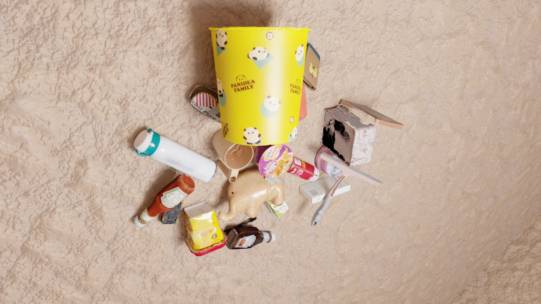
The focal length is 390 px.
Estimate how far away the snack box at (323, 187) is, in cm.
133.7
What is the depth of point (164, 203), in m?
1.016
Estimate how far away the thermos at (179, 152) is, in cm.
101.9
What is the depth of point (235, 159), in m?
1.031
